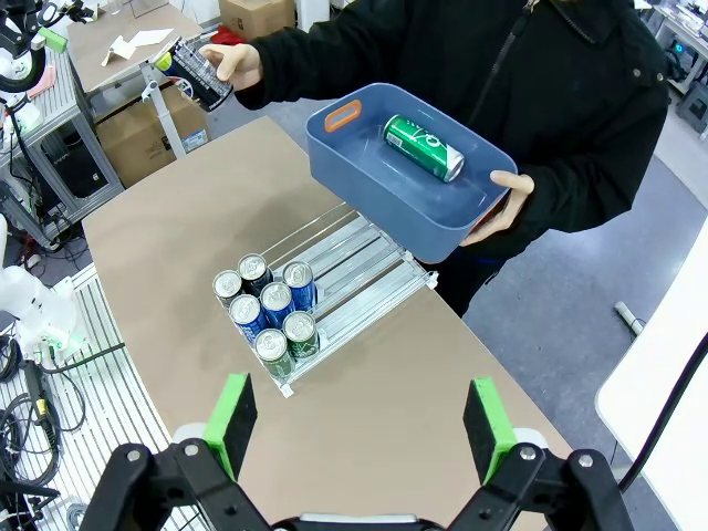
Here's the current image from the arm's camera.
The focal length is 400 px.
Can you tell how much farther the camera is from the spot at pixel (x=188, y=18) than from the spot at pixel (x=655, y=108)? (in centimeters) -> 100.4 cm
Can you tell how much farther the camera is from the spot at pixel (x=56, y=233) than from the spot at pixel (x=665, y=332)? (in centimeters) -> 93.3 cm
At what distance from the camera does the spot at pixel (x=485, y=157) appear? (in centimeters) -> 57.2 cm
